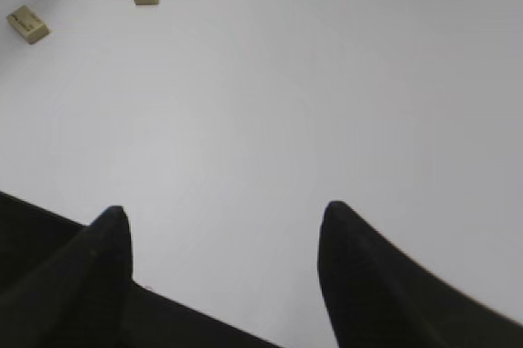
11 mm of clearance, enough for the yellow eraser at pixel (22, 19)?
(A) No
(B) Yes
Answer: (A) No
